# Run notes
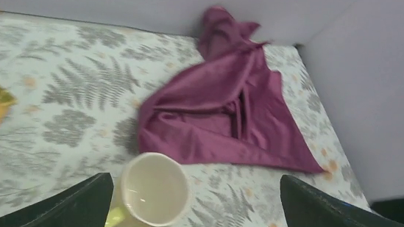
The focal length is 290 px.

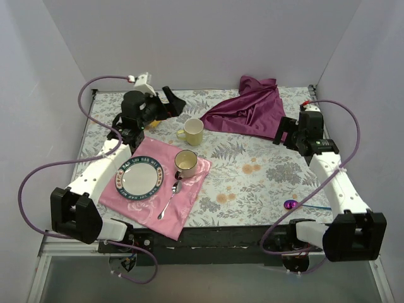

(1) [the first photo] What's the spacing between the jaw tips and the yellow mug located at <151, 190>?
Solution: 25.5cm
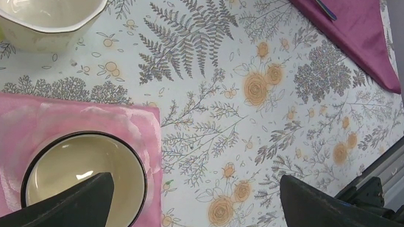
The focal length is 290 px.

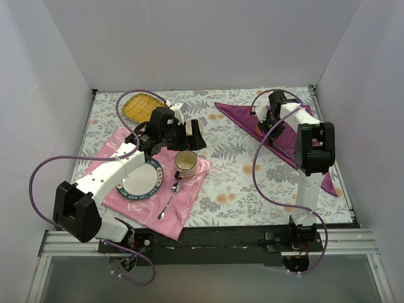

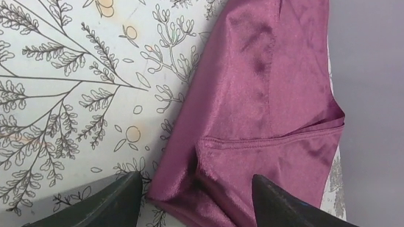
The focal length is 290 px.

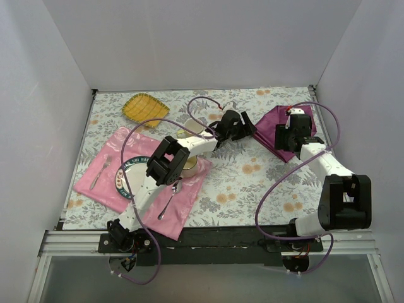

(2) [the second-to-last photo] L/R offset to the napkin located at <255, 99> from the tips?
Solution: Right by 4.9cm
